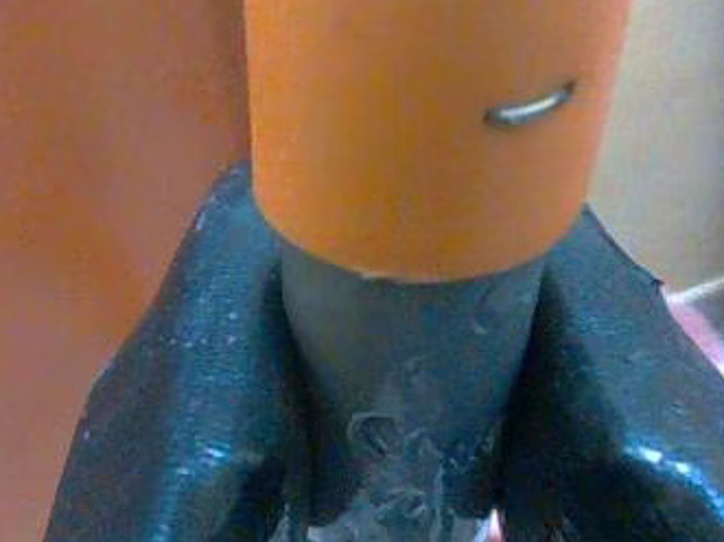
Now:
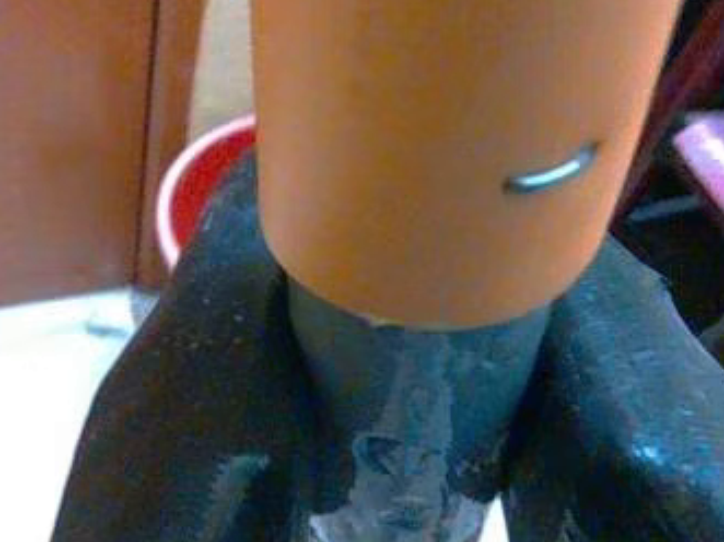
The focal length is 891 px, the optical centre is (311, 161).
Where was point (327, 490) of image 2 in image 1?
on the gripper
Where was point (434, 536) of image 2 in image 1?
on the gripper
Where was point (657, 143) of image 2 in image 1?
out of view
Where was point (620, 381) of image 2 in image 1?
on the gripper
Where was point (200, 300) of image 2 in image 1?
on the gripper
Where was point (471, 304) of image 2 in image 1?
on the gripper
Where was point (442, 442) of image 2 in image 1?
on the gripper
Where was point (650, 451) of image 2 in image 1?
on the gripper
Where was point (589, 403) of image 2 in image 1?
on the gripper
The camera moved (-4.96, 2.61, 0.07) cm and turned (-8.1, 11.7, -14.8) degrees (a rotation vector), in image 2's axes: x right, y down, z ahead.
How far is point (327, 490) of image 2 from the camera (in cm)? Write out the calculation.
In image 1: it moves with the camera, so can't triangulate
Estimated depth ≈ 7.8 cm
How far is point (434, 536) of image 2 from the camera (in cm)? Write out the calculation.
In image 1: it moves with the camera, so can't triangulate
Estimated depth ≈ 8.0 cm
